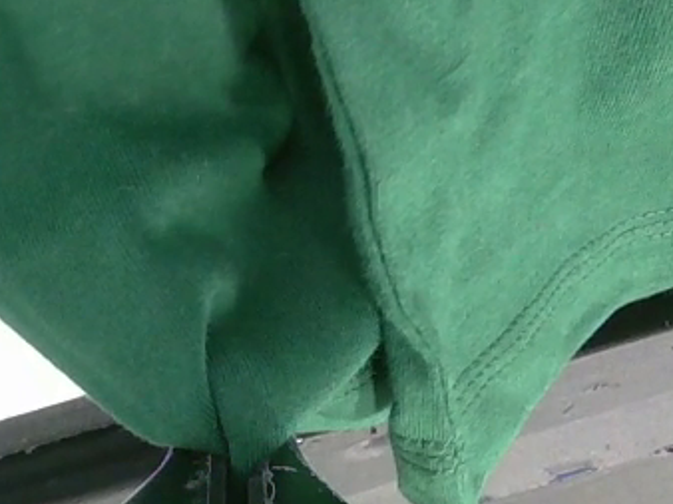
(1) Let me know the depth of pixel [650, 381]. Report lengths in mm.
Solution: roughly 234 mm
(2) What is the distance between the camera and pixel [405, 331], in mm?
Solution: roughly 126 mm
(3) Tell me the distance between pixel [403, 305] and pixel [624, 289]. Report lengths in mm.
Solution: roughly 68 mm
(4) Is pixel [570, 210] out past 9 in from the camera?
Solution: no
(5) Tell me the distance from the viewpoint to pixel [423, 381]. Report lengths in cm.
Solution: roughly 13.3 cm
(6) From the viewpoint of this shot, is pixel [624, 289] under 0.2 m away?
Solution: yes
